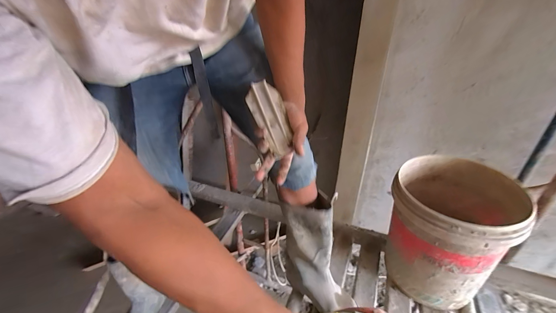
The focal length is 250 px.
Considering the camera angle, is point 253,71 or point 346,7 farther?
point 346,7

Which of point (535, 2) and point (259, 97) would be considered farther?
point (535, 2)

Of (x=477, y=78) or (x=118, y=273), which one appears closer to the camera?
(x=118, y=273)

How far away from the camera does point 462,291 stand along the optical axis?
2.210 feet

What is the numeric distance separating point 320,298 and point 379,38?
1.02 metres

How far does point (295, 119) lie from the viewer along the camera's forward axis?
1.635 feet

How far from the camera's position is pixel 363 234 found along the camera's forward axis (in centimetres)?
100.4

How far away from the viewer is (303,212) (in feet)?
2.07

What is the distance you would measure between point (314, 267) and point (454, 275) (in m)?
0.36

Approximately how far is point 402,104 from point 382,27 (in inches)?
20.05

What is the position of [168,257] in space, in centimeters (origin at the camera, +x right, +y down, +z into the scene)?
(-10.7, 9.8, 24.1)

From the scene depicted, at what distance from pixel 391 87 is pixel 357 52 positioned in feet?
1.31

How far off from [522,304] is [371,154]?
1.35 m

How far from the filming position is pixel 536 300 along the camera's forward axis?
159.5 centimetres

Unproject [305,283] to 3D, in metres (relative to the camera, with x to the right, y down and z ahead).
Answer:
(0.082, 0.371, 0.724)

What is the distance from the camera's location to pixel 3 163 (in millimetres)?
184

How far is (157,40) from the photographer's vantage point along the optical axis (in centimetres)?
40.4

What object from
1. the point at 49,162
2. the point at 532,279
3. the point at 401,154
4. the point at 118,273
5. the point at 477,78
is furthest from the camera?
the point at 401,154

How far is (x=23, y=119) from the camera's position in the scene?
0.571ft

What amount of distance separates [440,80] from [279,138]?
117.6cm

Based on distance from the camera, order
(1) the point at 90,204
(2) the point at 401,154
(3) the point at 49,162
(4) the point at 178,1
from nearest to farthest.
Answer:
1. (3) the point at 49,162
2. (1) the point at 90,204
3. (4) the point at 178,1
4. (2) the point at 401,154

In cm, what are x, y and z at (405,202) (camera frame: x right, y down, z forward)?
(33.4, 12.2, 65.0)

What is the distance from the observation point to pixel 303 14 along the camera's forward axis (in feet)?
1.48
